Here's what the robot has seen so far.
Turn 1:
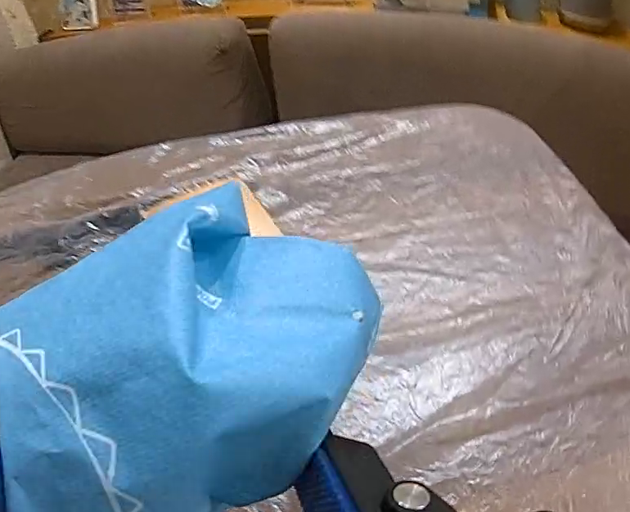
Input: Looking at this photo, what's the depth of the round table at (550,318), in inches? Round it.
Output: 9
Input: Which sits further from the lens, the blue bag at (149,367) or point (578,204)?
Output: point (578,204)
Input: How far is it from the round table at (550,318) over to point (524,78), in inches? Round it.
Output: 30
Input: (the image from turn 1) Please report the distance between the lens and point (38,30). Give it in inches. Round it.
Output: 59
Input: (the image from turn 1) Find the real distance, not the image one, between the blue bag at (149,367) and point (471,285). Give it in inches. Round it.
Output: 8
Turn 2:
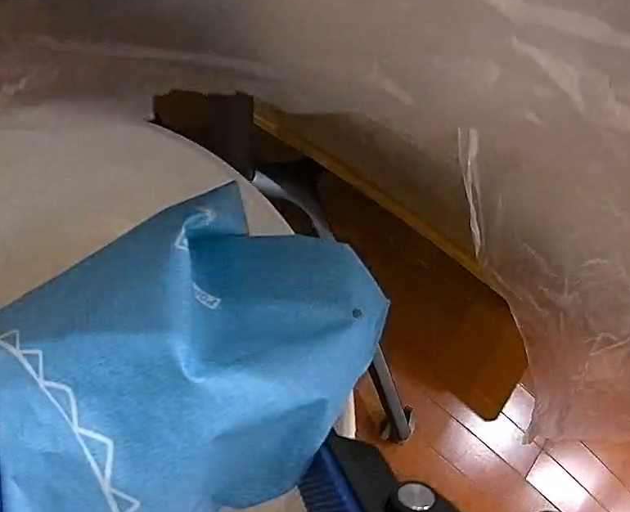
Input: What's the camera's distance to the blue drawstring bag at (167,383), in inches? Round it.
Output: 3
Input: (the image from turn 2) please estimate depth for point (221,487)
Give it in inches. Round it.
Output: 3
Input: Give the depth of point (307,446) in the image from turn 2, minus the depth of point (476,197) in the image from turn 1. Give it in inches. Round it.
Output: -8
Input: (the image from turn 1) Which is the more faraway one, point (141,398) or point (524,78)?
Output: point (524,78)
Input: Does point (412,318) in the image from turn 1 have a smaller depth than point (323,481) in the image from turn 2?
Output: No.
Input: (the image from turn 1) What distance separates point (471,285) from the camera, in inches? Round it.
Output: 10
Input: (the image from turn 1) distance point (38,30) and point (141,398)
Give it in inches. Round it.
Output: 74
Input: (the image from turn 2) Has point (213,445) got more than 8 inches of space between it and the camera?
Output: No.
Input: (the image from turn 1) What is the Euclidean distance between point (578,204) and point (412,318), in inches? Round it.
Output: 6
